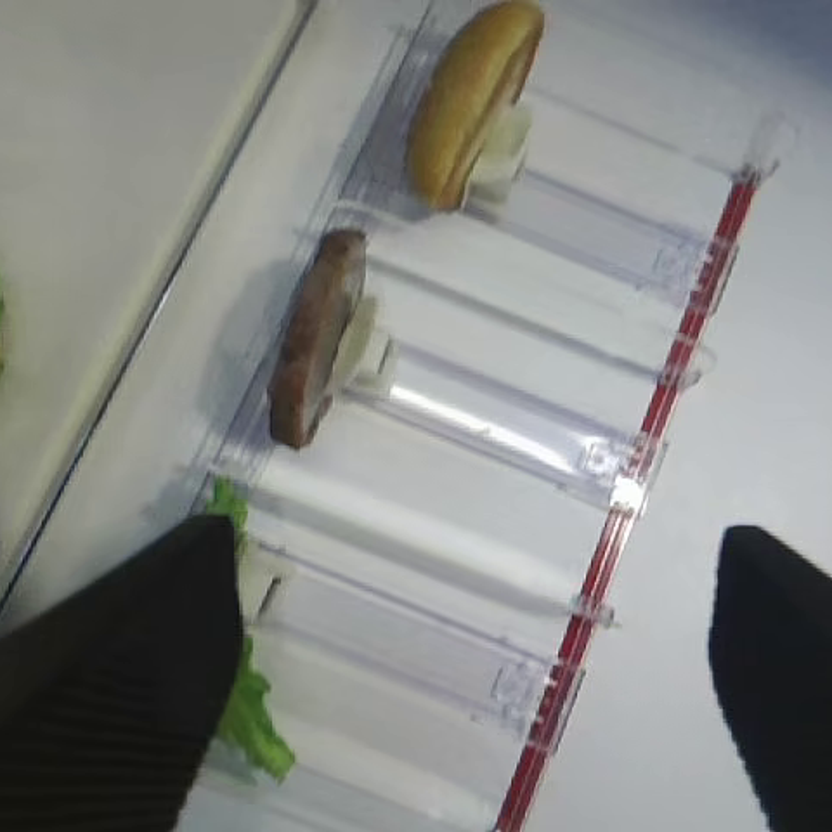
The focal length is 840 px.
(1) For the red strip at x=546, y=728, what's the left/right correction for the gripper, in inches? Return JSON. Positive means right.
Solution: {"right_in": 1.1}
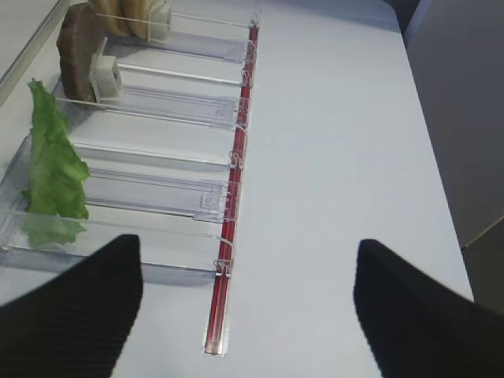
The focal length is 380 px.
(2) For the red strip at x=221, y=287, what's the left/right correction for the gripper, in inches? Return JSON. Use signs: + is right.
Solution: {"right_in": -0.9}
